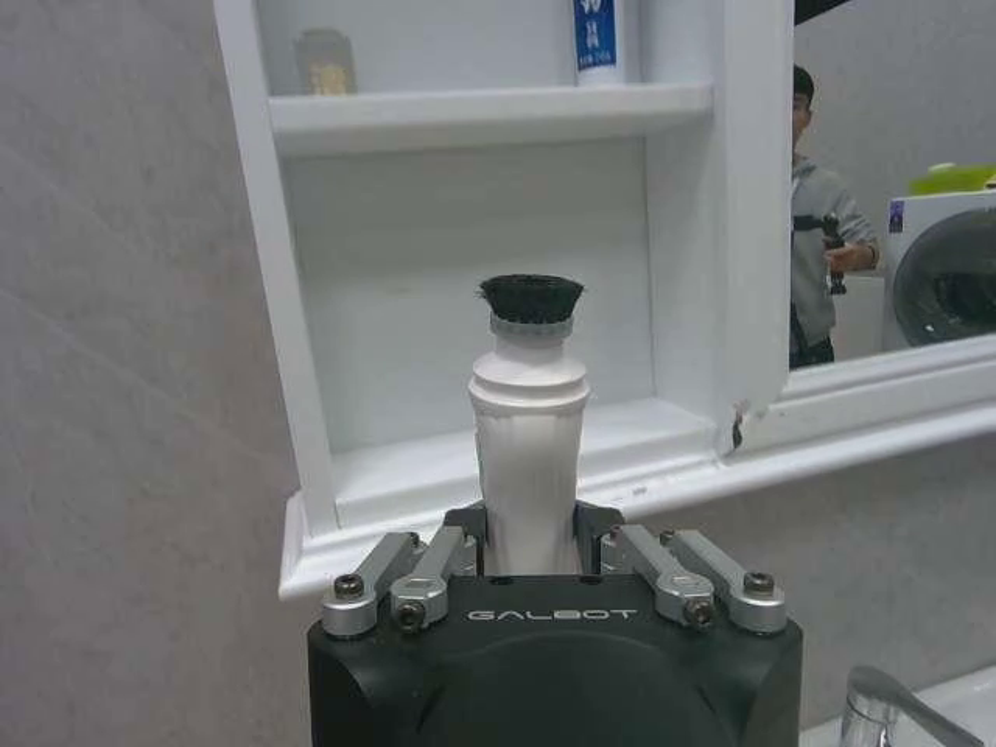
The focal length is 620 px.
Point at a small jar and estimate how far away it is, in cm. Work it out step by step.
Position in the image: (324, 61)
Edge pixels: (298, 65), (352, 59)
Size in the image = sqrt((352 - 298)**2 + (65 - 59)**2) = 54 px
Physical size ~ 3.2 cm
Depth = focal length * physical size / size in the image = 620 * 3.2 / 54 = 36.7 cm
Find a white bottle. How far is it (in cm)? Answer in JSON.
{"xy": [531, 428], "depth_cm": 19.7}
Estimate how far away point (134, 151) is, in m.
0.383
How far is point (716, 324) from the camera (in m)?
0.406
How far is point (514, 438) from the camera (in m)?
0.199
